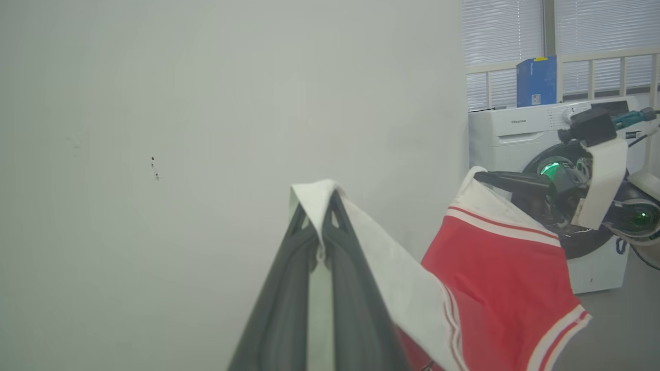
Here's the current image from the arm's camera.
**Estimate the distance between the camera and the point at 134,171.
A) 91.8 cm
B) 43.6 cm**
B

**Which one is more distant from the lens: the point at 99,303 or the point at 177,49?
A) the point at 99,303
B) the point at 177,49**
B

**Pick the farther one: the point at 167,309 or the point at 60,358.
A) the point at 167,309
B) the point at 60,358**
A

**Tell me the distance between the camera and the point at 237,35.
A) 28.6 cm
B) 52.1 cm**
B

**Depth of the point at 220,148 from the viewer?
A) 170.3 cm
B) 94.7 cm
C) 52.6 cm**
C

